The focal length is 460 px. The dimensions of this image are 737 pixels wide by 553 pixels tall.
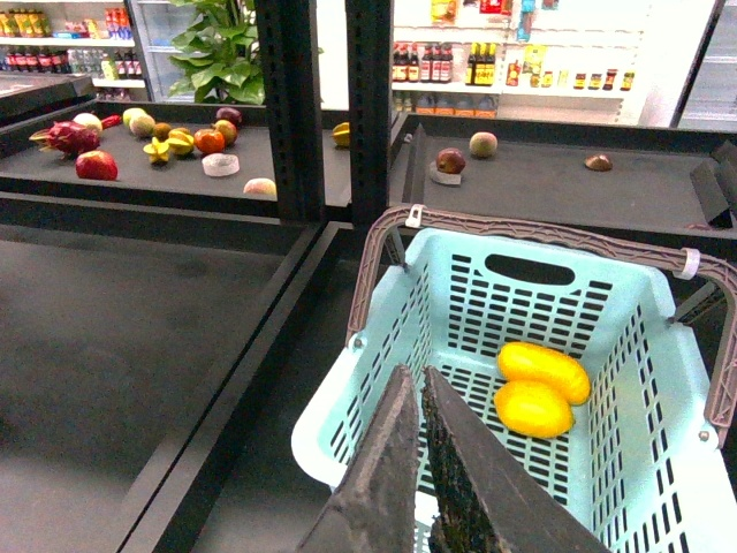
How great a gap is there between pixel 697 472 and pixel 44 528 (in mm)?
585

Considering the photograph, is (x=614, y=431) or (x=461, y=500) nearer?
(x=461, y=500)

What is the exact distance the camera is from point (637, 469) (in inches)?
15.51

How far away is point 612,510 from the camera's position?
1.360ft

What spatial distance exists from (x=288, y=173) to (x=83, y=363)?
449 millimetres

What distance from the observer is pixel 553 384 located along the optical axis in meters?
0.563

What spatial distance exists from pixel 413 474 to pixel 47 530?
0.557 meters

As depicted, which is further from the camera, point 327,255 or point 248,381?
point 327,255

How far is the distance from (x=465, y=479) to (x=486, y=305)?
55.8 cm

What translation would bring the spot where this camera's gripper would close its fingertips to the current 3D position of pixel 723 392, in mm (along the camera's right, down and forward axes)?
(239, 55, 215)

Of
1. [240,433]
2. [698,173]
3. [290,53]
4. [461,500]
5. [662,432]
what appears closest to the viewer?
[461,500]

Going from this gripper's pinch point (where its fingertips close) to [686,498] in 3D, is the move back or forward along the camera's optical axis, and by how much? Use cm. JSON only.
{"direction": "forward", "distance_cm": 21.2}

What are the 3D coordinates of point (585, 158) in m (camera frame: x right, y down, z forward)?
(0.665, -0.379, 1.396)

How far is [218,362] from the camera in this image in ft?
1.900

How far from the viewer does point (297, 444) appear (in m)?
0.333

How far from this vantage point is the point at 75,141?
54.53 inches

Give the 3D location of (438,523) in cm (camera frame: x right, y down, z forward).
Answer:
(1.3, 4.4, 8.3)

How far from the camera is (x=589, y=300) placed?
559 millimetres

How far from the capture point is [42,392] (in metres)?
0.622

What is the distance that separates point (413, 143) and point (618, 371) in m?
1.125

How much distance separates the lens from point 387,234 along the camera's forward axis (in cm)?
39.8

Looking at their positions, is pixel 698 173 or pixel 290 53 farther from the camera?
pixel 698 173

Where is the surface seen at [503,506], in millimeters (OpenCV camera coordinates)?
(18, 30, 61)

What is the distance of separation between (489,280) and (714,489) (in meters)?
0.329

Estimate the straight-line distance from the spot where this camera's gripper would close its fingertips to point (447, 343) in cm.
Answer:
56.8

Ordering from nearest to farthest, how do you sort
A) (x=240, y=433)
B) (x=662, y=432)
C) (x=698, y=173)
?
(x=662, y=432)
(x=240, y=433)
(x=698, y=173)

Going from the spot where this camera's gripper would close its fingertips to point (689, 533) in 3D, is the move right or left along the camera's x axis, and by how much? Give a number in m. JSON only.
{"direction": "right", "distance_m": 0.202}
